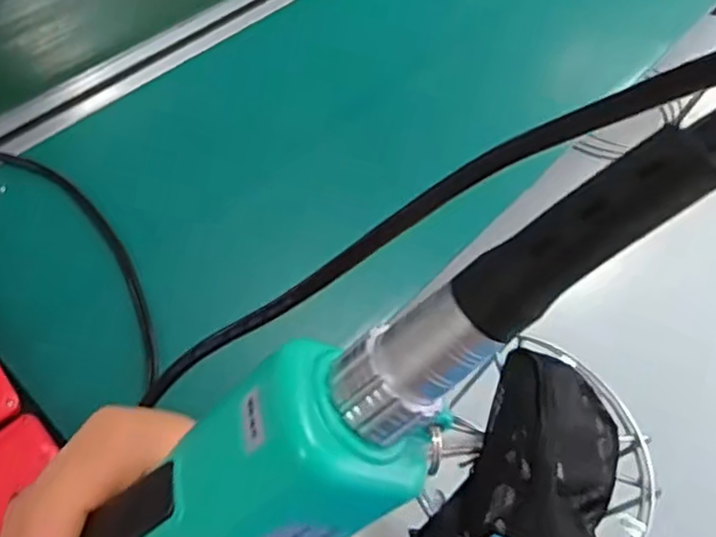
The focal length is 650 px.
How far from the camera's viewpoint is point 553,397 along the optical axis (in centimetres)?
75.6

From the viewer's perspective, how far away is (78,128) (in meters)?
0.518

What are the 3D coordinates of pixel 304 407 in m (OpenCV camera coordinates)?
(-0.010, 0.024, 0.118)

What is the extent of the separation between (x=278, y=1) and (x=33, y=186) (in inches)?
12.29

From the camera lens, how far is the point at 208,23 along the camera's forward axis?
60.0cm

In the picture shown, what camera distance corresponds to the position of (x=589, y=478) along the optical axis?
760 millimetres

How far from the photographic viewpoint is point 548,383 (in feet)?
2.510

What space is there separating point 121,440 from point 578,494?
692mm

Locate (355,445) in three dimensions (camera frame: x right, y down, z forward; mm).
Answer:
(-2, 29, 118)

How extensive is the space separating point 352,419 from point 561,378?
2.311 feet

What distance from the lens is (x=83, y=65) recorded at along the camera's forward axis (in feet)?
1.896

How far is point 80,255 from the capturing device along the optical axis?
1.569 ft

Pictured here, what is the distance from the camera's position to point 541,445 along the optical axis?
0.711m

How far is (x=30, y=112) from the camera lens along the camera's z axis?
508 mm

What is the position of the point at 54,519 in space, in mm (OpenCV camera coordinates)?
(-67, 54, 142)

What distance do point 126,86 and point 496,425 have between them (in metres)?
0.545
